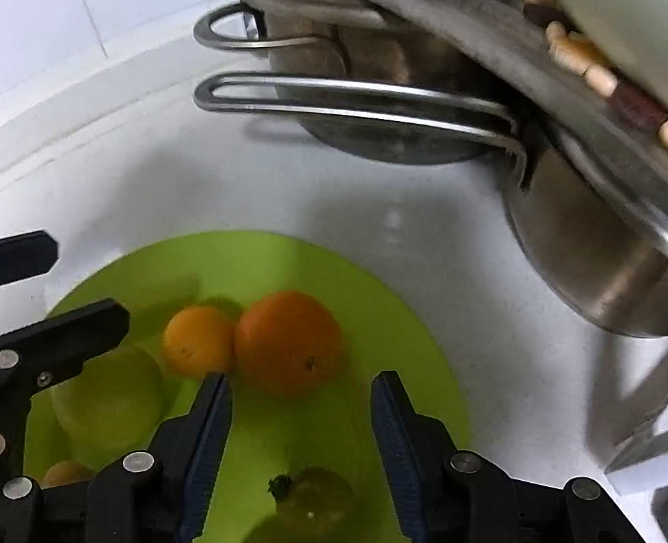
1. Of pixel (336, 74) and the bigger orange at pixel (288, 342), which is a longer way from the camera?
Pixel (336, 74)
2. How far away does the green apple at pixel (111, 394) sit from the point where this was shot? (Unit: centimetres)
~13.7 centimetres
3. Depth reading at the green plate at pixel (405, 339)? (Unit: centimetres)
~17.4 centimetres
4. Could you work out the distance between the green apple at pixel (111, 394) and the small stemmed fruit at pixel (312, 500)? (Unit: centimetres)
~8.3 centimetres
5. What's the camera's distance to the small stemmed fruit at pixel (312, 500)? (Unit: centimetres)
~12.9 centimetres
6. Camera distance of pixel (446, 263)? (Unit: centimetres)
~21.7 centimetres
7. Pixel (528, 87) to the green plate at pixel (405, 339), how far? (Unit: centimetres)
~11.0 centimetres
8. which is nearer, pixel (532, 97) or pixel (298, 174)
Pixel (532, 97)
